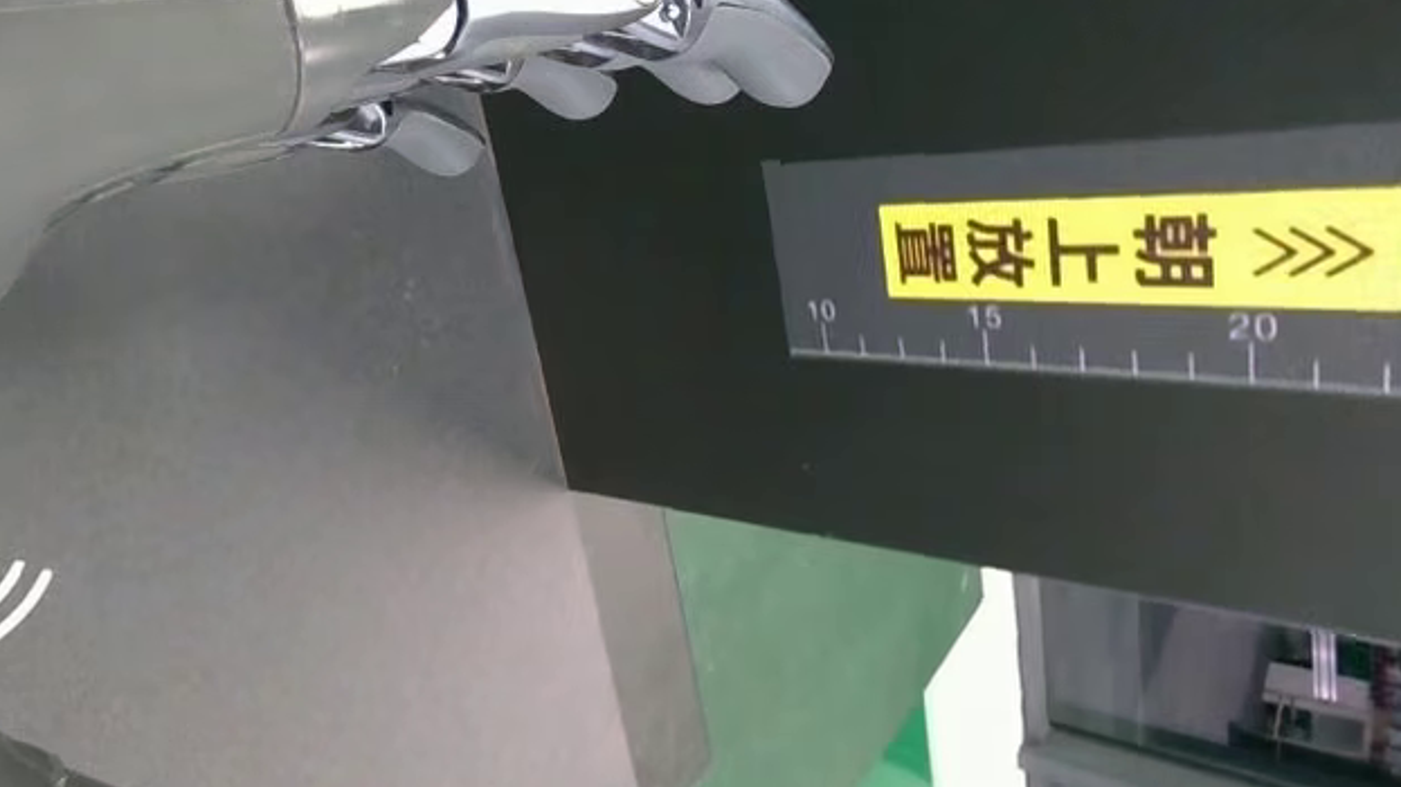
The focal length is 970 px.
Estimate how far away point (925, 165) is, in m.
0.208
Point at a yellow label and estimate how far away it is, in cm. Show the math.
Location: (1260, 248)
Edges: (1146, 196), (1146, 304)
Span in the image = 304 − 196 = 108 px
Actual span ≈ 2.1 cm
Depth = focal length × actual span / span in the image = 970 × 2.1 / 108 = 18.9 cm
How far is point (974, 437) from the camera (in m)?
0.220
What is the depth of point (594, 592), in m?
0.336
